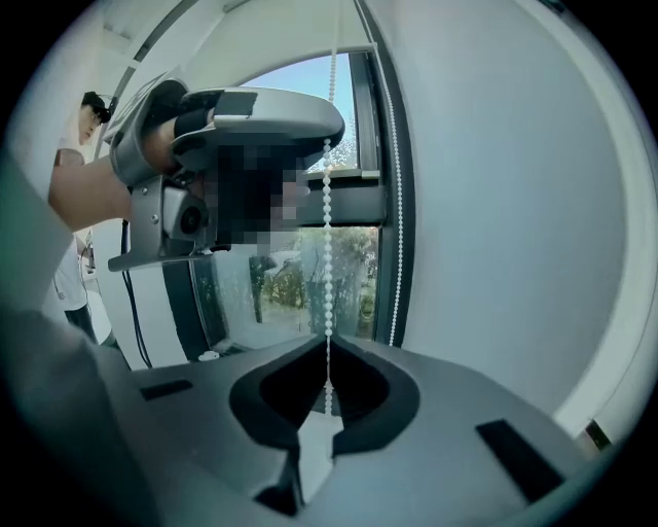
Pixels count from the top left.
### Estimate the true distance between the spot at (279, 192) and the spot at (313, 208). (in cm) Roughly is fine.
19

### Estimate the true distance between the spot at (404, 138) and the spot at (249, 172). (in cm) Roughly is fine.
23

### Estimate the true distance between the spot at (255, 144) and the spot at (376, 188). (in cm) Roughly is fine.
24

### Between the spot at (260, 147) and the spot at (404, 138), what's closest to the camera?
spot at (260, 147)

### For my depth test, please say which of the spot at (279, 192) and the spot at (313, 208) is the farther object.
spot at (313, 208)

### Is it the case that the spot at (255, 144) lies farther from the camera than the spot at (376, 188)? (yes/no)
No

